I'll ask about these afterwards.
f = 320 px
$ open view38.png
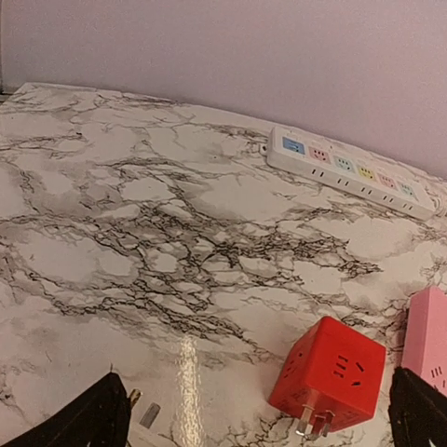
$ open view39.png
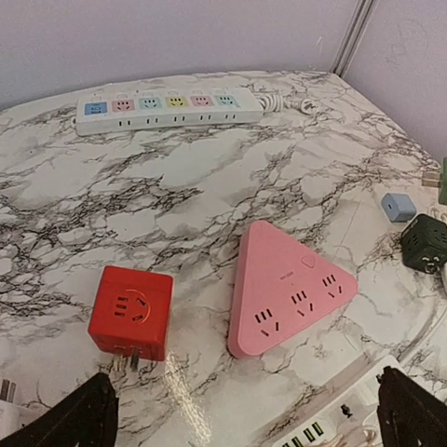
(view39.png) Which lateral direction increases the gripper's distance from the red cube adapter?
right
